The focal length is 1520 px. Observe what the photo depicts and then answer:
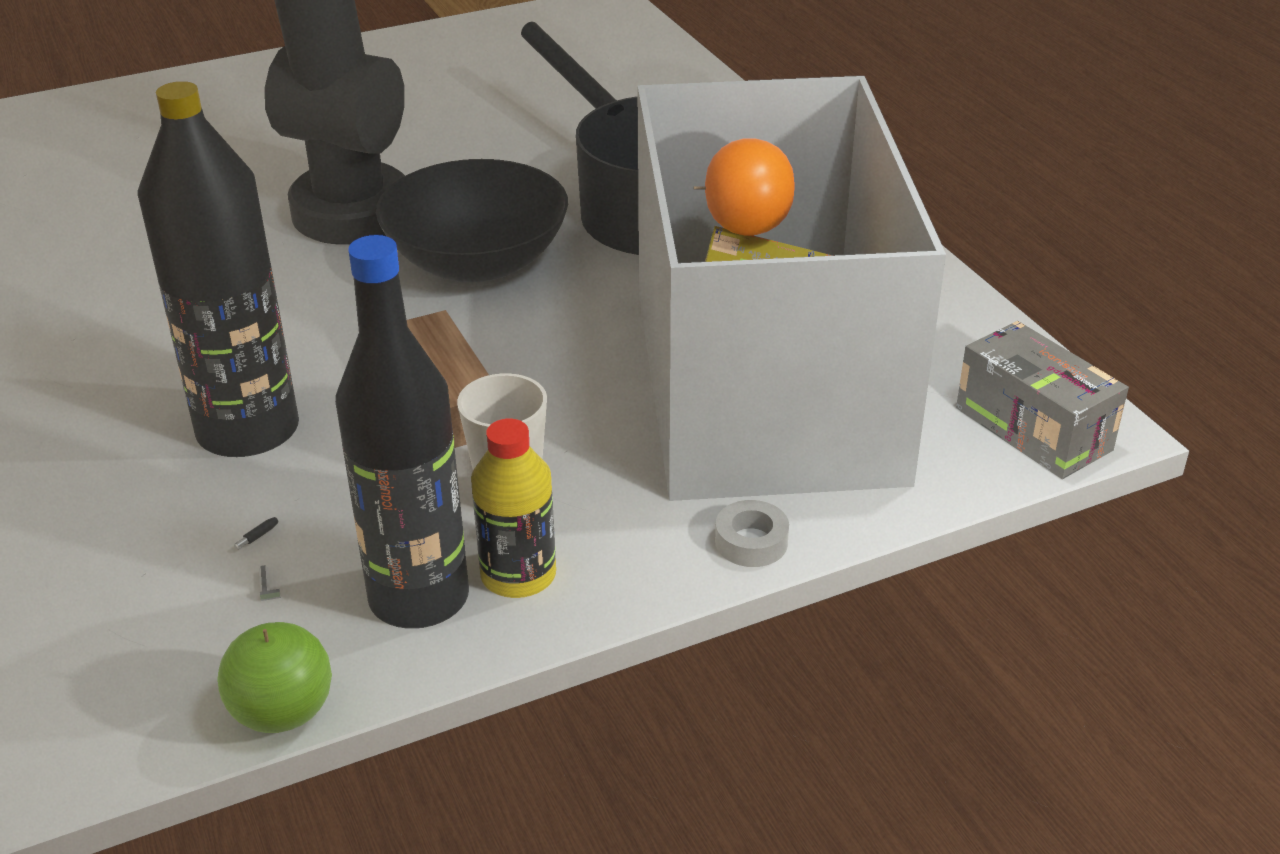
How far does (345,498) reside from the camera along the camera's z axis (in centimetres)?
122.5

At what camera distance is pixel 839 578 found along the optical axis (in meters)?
1.16

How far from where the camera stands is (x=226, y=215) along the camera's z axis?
113.8 cm

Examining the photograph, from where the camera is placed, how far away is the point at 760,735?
1.95 meters

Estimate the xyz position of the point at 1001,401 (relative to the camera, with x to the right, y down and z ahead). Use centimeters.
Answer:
(30.1, -2.1, 126.2)

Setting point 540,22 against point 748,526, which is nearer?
point 748,526

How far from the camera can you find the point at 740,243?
1300 millimetres

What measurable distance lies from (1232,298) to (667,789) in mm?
1513

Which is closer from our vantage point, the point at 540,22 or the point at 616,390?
the point at 616,390

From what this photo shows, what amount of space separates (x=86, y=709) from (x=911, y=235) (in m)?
0.70

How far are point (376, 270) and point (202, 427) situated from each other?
382 mm

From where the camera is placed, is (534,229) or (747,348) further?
(534,229)

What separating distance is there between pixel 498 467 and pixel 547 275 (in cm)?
45.1

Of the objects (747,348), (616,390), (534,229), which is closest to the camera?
(747,348)

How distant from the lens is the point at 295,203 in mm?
1536

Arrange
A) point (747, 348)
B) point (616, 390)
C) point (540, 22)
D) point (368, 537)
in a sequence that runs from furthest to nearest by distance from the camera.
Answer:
point (540, 22)
point (616, 390)
point (747, 348)
point (368, 537)

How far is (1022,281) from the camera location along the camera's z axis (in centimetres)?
279.3

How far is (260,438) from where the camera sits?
1263 mm

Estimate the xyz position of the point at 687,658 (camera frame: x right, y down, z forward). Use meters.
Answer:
(0.064, 0.314, 2.055)

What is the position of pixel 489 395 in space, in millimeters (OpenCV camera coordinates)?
(-119, -25, 1196)

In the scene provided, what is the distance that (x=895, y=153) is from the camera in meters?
1.22

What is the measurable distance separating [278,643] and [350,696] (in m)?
0.08

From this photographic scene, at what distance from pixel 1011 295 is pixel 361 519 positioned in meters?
1.93
